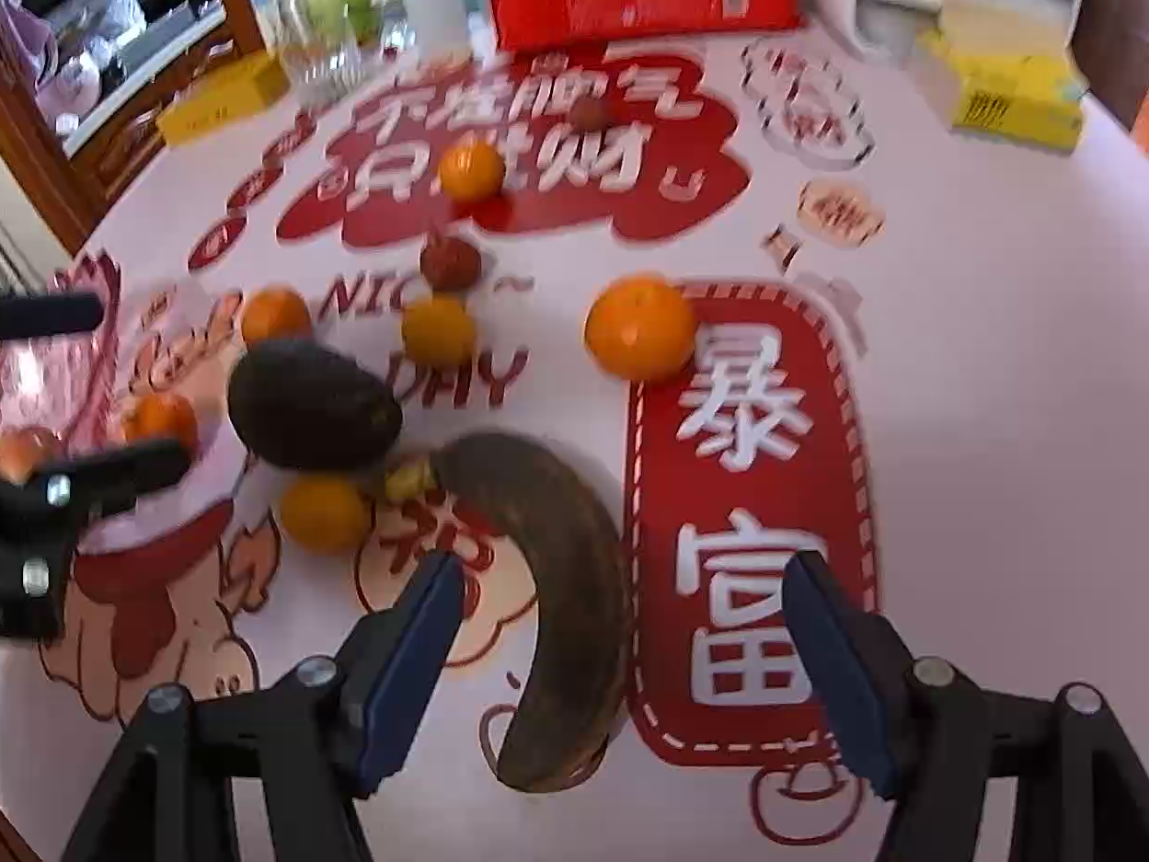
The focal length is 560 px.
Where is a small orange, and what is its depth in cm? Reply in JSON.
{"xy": [638, 327], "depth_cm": 21.8}
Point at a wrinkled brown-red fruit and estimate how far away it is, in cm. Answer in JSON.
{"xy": [449, 264], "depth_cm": 26.4}
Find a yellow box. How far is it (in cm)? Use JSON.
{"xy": [240, 89], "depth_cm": 44.6}
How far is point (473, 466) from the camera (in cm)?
20.2
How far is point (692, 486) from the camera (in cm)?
21.5
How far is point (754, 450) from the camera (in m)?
0.221
